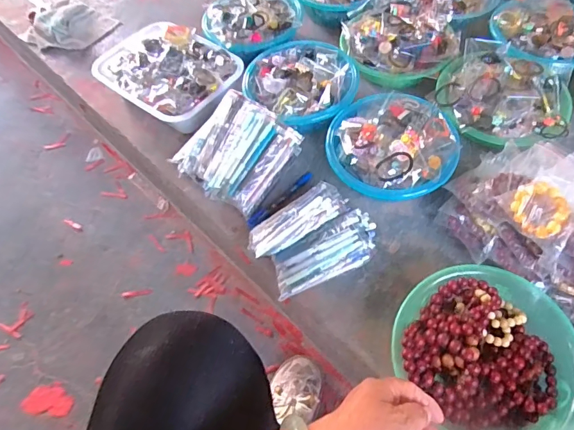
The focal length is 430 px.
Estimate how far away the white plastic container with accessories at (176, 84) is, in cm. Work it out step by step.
Opposite edges: (114, 45), (215, 109)
Physical span ≈ 25.0 cm
Span in the image = √((215 − 114)² + (109 − 45)²) = 120 px
Depth = focal length × physical span ÷ span in the image = 430 × 25.0 ÷ 120 = 89.6 cm
